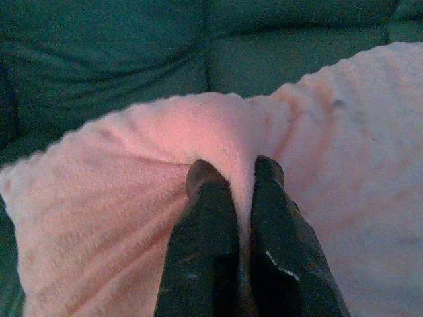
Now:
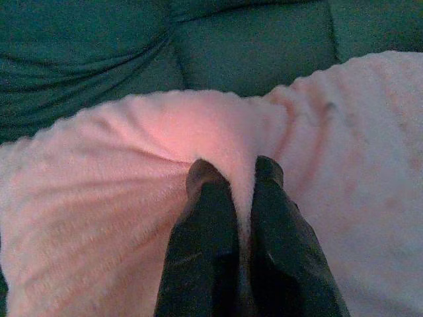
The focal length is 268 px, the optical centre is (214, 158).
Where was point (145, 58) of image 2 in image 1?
[171, 65]
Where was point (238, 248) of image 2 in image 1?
on the gripper
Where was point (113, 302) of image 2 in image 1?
moved
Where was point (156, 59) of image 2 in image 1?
[181, 67]
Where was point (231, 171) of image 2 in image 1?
moved
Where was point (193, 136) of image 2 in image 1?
moved
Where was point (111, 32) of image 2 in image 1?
[141, 38]
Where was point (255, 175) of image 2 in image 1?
on the gripper
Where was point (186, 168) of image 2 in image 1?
moved
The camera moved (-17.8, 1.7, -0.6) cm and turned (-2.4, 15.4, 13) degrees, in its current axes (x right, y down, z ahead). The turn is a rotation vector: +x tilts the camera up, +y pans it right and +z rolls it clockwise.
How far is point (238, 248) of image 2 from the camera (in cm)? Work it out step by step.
In image 1: it moves with the camera, so can't triangulate
Depth by eye: about 6.2 cm
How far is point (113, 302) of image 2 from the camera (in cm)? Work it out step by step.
In image 1: it moved, so can't triangulate
Depth by eye: about 7.8 cm
